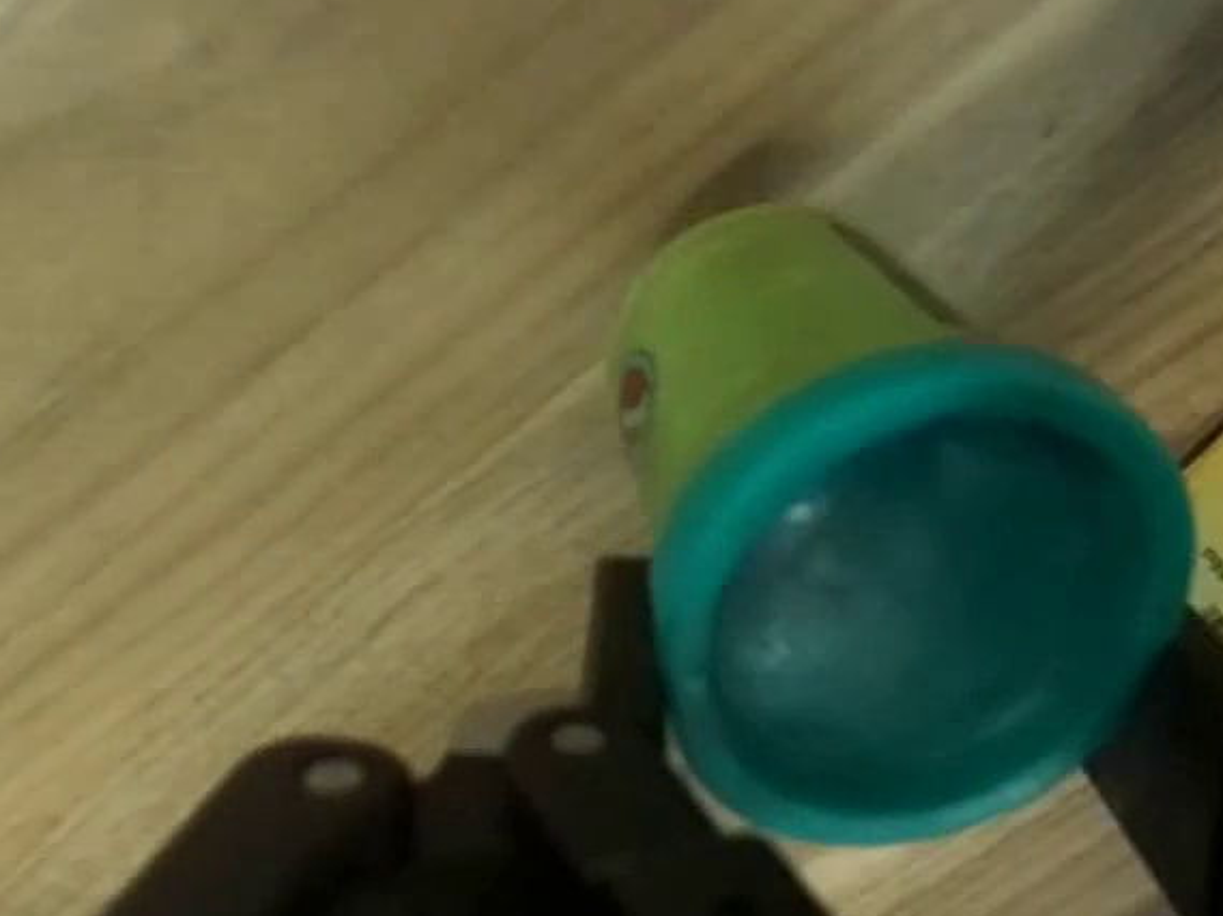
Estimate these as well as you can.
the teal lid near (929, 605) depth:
149 mm.
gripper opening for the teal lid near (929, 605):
49 mm.
